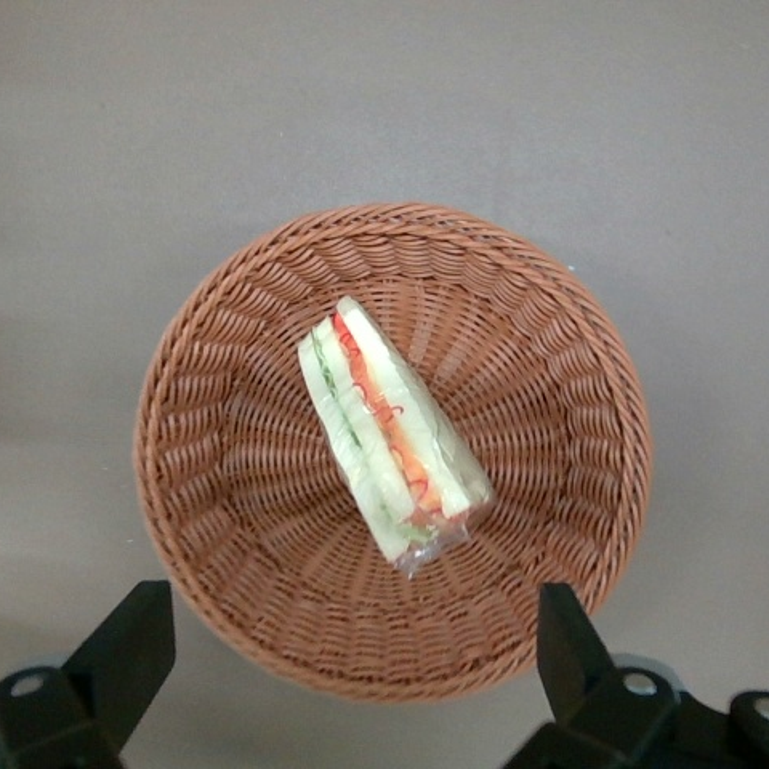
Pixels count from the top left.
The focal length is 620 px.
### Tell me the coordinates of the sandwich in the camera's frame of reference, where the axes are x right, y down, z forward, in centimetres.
(-0.8, 1.9, 29.7)

